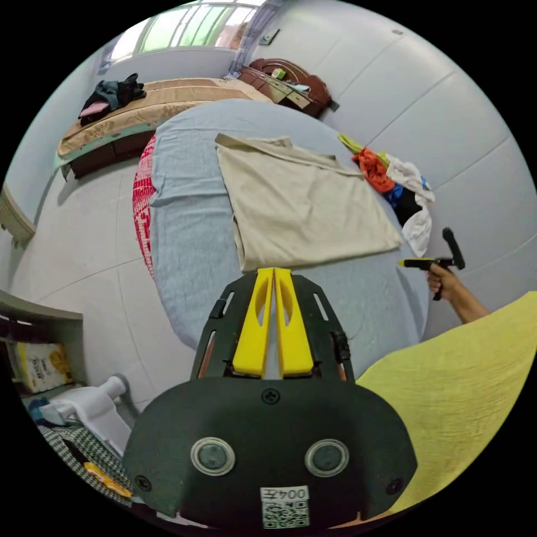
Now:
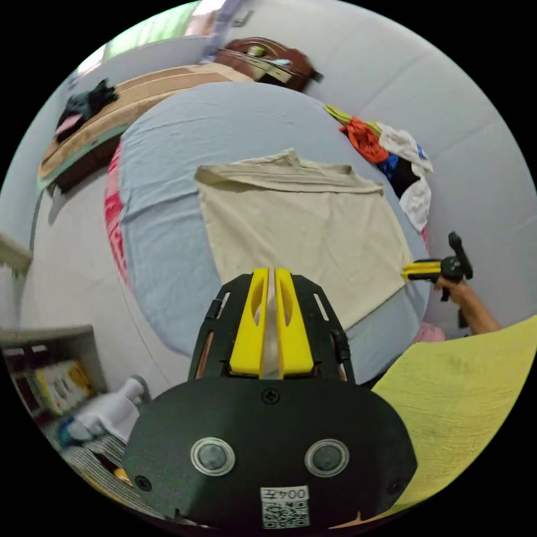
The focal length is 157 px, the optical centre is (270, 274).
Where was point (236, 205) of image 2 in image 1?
[264, 211]
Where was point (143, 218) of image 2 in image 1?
[174, 206]
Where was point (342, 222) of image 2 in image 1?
[352, 240]
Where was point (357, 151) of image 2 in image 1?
[365, 179]
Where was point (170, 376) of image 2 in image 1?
[178, 368]
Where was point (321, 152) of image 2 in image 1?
[336, 177]
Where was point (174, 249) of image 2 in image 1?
[203, 239]
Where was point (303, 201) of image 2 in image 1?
[320, 218]
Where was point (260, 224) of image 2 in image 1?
[284, 231]
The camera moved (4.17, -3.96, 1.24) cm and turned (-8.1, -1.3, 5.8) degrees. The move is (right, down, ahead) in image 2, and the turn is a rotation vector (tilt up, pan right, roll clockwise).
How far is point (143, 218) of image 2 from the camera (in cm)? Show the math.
In image 1: (174, 206)
Lens distortion: too large to triangulate
Depth by eye ≈ 21.1 cm
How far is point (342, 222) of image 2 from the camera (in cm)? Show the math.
In image 1: (352, 240)
Lens distortion: too large to triangulate
Depth by eye ≈ 36.5 cm
